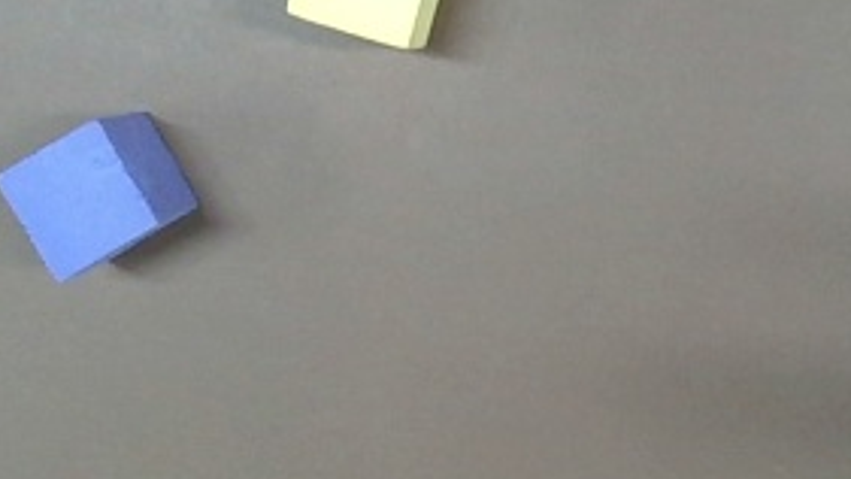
How wide is the cube at [101, 189], for grasping purposes?
7.8 cm
